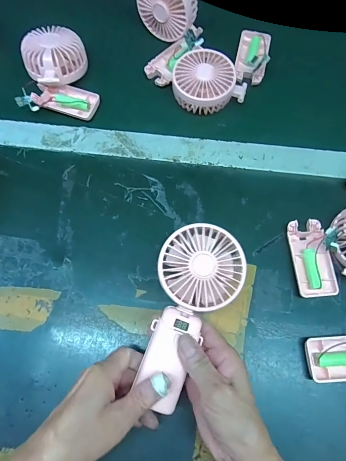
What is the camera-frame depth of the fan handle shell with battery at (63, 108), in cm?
45.4
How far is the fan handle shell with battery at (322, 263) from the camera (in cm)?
37.7
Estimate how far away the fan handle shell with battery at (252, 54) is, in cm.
47.3
